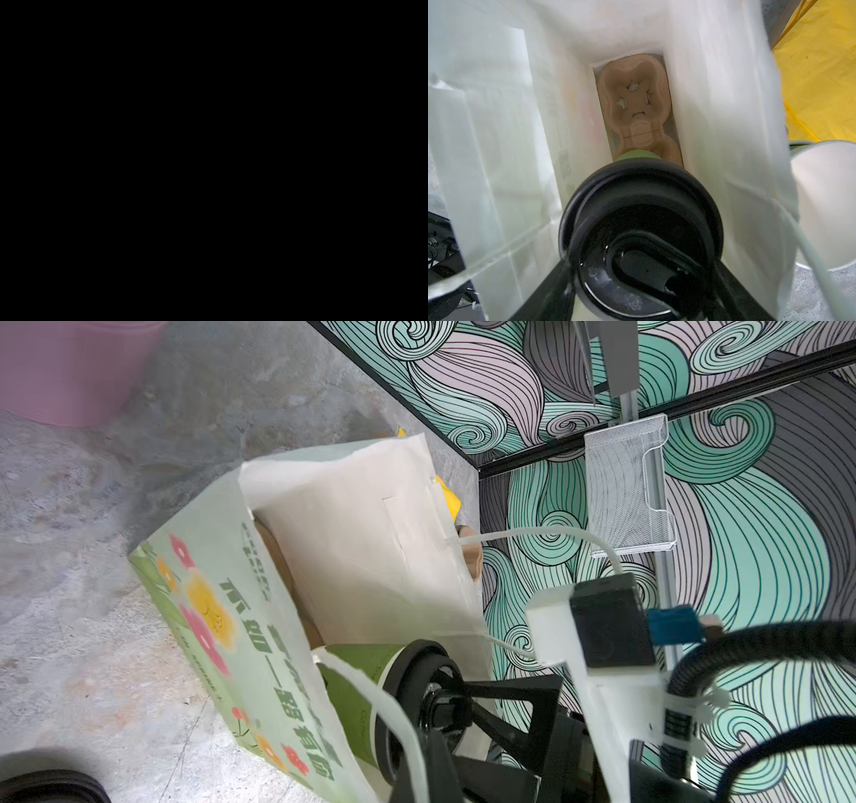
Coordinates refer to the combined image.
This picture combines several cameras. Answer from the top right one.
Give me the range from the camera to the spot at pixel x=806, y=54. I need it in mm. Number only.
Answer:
264
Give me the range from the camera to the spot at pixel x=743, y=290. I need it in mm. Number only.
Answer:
63
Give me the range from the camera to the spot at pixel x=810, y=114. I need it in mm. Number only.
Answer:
273
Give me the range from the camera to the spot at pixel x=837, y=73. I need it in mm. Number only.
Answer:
265
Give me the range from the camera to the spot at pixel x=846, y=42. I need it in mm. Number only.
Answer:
258
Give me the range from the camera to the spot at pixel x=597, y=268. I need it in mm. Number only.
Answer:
81
